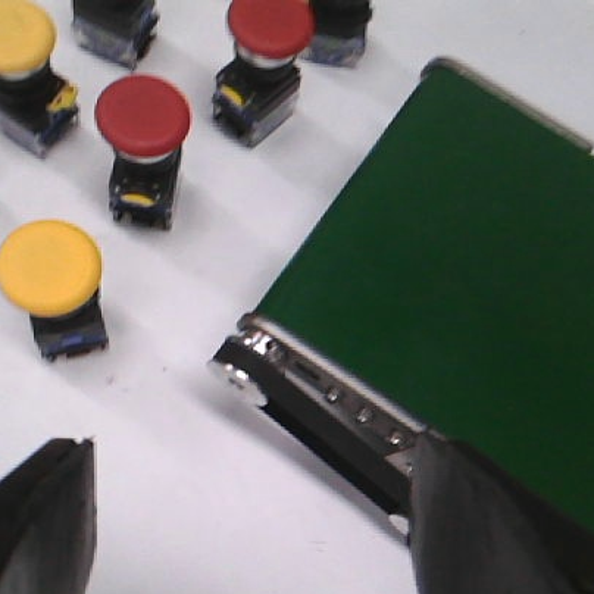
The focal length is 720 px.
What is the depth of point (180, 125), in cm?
29.2
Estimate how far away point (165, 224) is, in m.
0.35
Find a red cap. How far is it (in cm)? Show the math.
Location: (272, 28)
Edges: (231, 29), (313, 29)
Apparent size = 313 − 231 = 82 px
Physical size ≈ 3.6 cm
Distance = focal length × physical size / apparent size = 720 × 3.6 / 82 = 31.6 cm
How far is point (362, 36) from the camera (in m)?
0.38
